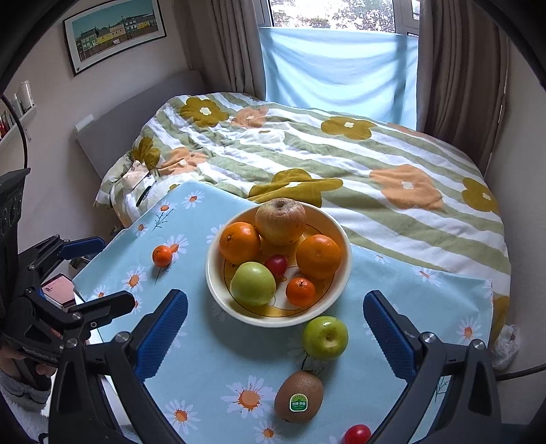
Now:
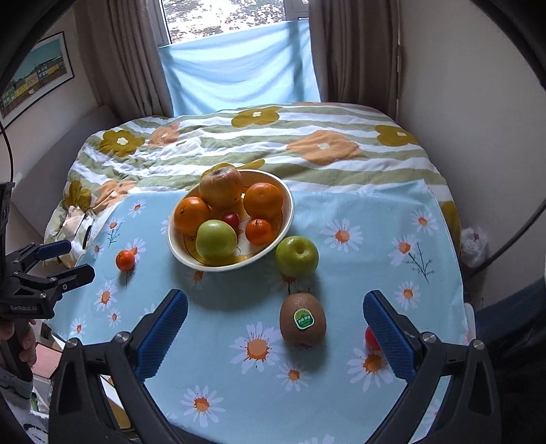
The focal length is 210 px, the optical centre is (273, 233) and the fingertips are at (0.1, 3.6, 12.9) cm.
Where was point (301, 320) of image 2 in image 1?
[296, 403]
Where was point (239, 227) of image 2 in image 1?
[284, 274]
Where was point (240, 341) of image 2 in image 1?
[237, 385]
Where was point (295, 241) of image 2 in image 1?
[329, 327]
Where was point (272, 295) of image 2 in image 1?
[286, 359]
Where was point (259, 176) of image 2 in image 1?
[325, 222]
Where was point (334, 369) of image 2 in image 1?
out of view
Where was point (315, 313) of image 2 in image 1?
[312, 401]
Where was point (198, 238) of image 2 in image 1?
[235, 278]
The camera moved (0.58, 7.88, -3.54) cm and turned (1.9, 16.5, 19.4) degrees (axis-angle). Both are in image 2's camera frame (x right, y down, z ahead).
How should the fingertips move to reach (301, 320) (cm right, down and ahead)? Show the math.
Match in image 1: (296, 403)
Lens distortion: too large to triangulate
Depth ≈ 19.5 cm
Right of the camera ≈ 2.8 cm
Down from the camera ≈ 8.6 cm
From the fingertips = (right, down, depth) − fingertips = (2.8, 8.6, 19.5) − (0.1, 3.6, 12.9) = (2.7, 5.0, 6.6) cm
Between the fingers? no
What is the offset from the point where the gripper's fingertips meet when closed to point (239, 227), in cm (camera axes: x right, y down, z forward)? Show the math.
Match in image 1: (284, 274)
Lens distortion: small
Corrected for the turn = (284, 274) rotated by (-1.9, -16.5, -19.4) degrees = (238, 286)
Parallax in y = 286 − 227 = 59 px
Pixels from centre = 286 − 233 = 53 px
Depth = (focal length × move down − pixels from centre × move ahead) ÷ parallax = (210 × 7.88 − 53 × (-3.54)) ÷ 59 = (1654.8 − (-187.62)) ÷ 59 = 1842.42 ÷ 59 = 31.2 cm
Right of the camera = (x − centre x) × depth ÷ focal length = (239 − 273) × 31.2 ÷ 210 = -5.1 cm
Down from the camera = (y − centre y) × depth ÷ focal length = (227 − 233) × 31.2 ÷ 210 = -0.9 cm
From the fingertips = (right, down, depth) − fingertips = (-5.1, -0.9, 31.2) − (0.1, 3.6, 12.9) = (-5.2, -4.5, 18.3) cm
Between the fingers? no
